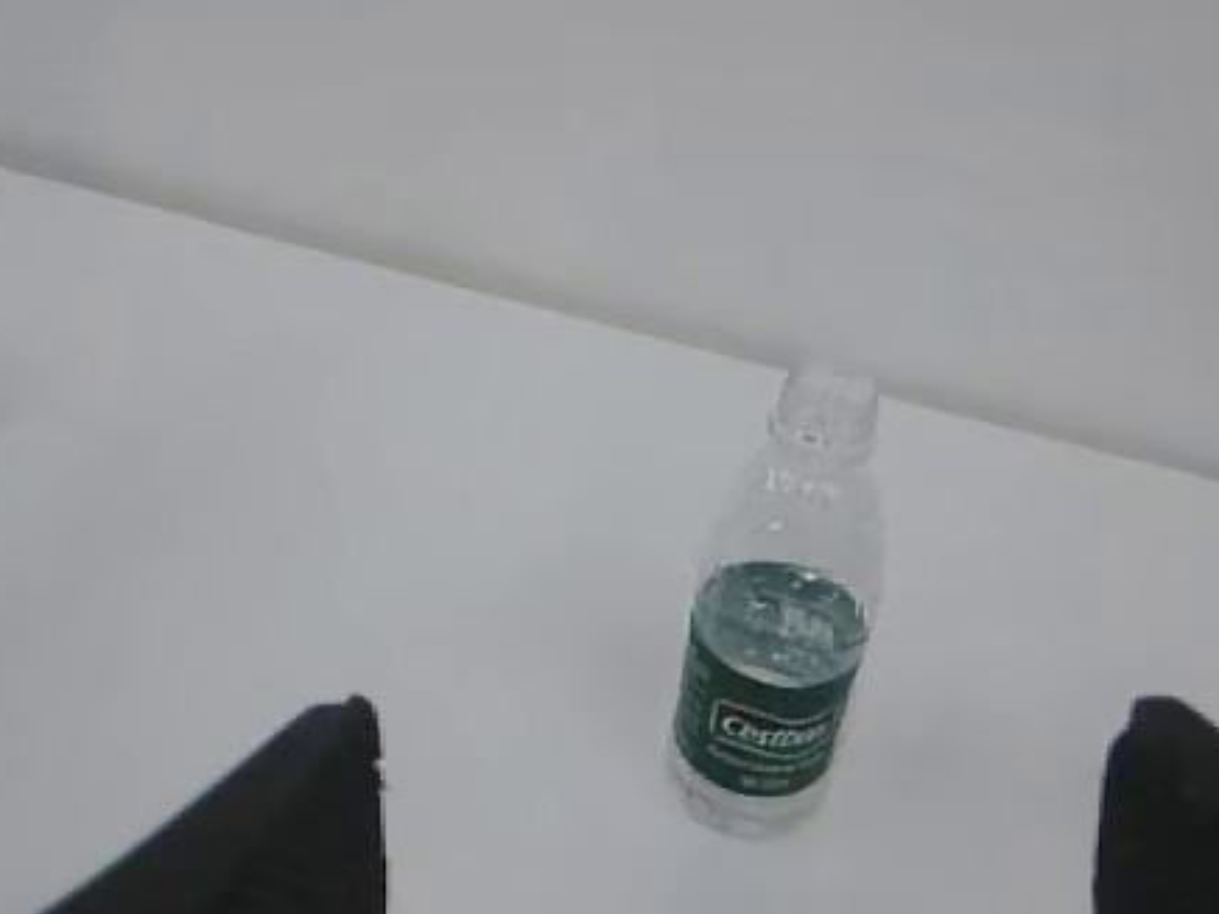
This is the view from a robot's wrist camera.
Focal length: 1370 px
For a two-finger grasp, how wide is the bottle? Roughly is fine. -> 59 millimeters, roughly.
How far is the bottle from me, looking through this camera? Roughly is fine. -> That's 424 millimeters.
